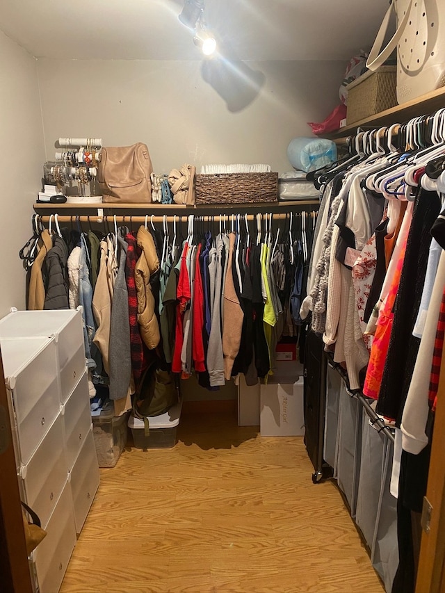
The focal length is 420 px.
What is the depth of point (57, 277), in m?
2.295
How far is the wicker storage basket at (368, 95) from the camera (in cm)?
195.2
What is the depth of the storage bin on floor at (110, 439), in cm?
248.4
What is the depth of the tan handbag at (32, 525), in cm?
110.5
